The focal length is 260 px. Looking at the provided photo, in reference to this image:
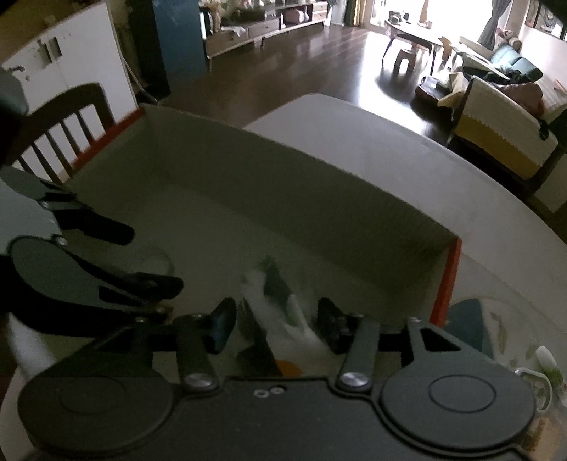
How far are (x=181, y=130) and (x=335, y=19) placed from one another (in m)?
4.549

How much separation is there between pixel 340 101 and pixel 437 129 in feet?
5.960

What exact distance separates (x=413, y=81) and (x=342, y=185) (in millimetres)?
2881

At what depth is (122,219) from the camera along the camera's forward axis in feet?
0.804

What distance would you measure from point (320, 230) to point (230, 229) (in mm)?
91

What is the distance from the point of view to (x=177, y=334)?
0.256ft

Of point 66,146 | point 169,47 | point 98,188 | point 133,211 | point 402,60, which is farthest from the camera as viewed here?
point 402,60

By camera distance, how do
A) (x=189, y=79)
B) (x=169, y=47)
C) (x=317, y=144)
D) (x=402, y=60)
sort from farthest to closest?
(x=402, y=60) > (x=189, y=79) > (x=169, y=47) > (x=317, y=144)

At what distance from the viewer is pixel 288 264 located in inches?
9.30

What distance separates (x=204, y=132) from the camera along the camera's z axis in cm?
19.3

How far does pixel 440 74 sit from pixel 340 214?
9.971ft

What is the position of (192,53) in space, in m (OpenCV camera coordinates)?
(-0.669, -1.484, 1.596)

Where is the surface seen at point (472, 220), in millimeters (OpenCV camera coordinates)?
(251, -29, 271)

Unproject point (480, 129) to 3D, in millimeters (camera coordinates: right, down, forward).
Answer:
(1249, -696, 1156)

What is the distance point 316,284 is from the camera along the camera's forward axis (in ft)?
0.744

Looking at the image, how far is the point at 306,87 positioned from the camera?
1.819 m

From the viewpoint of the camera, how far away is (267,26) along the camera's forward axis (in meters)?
2.044

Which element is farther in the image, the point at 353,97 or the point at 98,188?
the point at 353,97

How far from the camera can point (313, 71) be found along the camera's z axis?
1993mm

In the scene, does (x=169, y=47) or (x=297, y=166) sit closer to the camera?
(x=297, y=166)

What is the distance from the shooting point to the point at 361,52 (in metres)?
2.394

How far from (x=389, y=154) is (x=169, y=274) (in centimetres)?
30.7

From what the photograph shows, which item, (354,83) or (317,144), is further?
(354,83)
